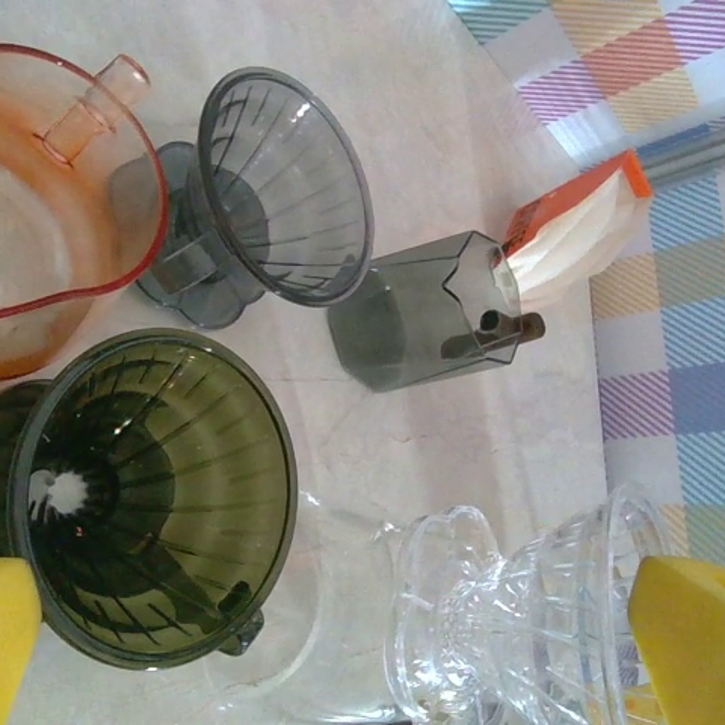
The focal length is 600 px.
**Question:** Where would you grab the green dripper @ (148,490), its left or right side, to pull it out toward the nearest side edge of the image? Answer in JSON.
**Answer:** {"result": "left"}

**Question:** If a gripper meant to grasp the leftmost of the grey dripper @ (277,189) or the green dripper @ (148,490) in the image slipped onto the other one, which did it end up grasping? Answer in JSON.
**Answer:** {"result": "the grey dripper"}

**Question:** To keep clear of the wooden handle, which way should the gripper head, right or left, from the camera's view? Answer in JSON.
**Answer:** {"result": "left"}

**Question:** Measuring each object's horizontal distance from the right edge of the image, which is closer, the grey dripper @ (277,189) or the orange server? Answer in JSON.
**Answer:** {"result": "the grey dripper"}

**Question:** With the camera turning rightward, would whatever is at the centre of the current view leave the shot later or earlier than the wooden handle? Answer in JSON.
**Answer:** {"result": "earlier"}

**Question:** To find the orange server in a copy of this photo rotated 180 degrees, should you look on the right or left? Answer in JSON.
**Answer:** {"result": "right"}

